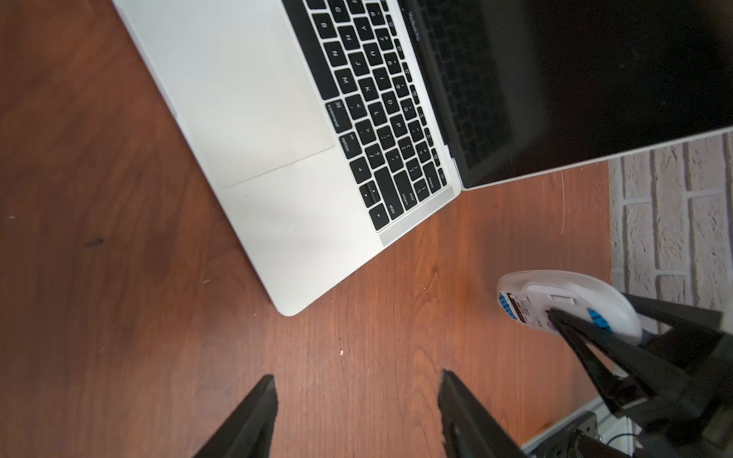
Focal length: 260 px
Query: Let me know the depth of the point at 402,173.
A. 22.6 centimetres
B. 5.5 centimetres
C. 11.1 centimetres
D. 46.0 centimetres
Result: A
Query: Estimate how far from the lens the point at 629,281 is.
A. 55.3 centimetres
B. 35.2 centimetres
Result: A
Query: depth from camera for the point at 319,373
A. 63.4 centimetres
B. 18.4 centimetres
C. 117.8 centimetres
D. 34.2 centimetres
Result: B
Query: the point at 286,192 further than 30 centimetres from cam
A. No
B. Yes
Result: A
